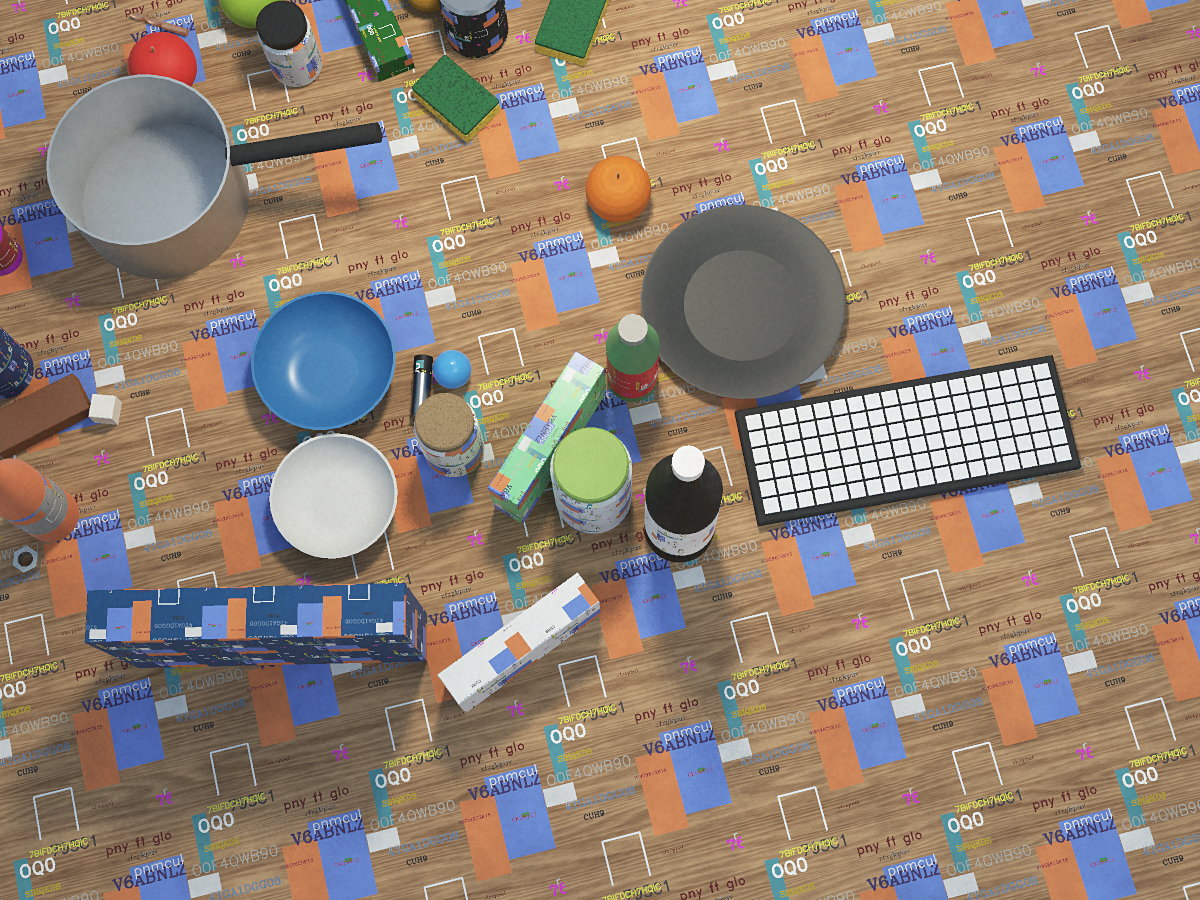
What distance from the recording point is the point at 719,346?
194.9 centimetres

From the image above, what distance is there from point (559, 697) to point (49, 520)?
57.1cm

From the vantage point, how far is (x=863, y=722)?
6.061ft

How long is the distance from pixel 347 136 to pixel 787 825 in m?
0.866

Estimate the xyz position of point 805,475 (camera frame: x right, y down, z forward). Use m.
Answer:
(0.223, 0.028, 1.898)

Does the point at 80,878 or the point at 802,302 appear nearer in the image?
the point at 80,878

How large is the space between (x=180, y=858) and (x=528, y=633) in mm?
437

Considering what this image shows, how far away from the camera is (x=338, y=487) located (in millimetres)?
1916

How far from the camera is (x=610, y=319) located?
196.3 cm

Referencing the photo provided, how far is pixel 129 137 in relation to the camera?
202.3 cm

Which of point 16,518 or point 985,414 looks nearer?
point 16,518

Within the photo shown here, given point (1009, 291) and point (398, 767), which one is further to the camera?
point (1009, 291)

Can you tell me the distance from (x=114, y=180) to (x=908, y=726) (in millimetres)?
1083

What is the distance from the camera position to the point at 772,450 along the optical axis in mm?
1905

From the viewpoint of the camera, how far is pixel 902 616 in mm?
1875

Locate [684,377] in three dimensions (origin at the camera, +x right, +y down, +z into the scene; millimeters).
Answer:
(93, -80, 1924)

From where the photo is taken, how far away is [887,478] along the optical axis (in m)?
1.895

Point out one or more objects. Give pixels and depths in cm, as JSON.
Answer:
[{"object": "bottle", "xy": [632, 358], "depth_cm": 180.7}, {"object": "box", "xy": [258, 625], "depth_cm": 168.7}]
